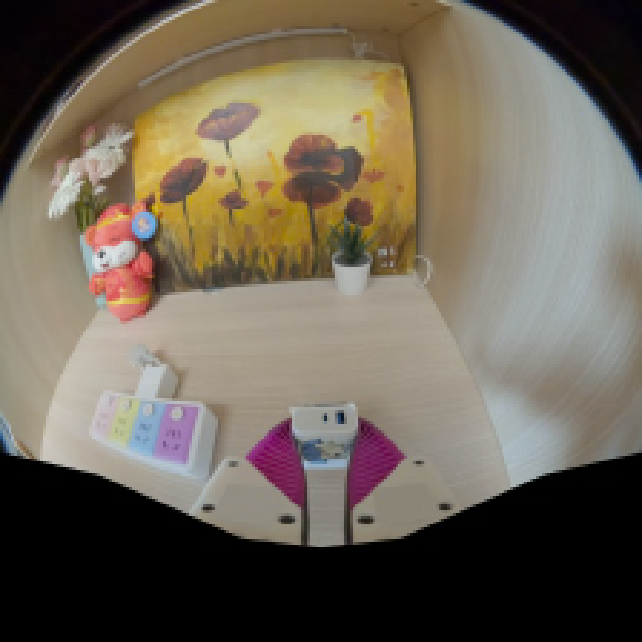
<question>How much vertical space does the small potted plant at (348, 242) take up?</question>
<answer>About 12.1cm</answer>
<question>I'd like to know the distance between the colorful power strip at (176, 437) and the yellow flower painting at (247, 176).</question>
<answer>About 36.4cm</answer>
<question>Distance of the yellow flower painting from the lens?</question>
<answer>About 33.1cm</answer>
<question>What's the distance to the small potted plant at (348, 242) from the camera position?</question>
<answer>About 35.9cm</answer>
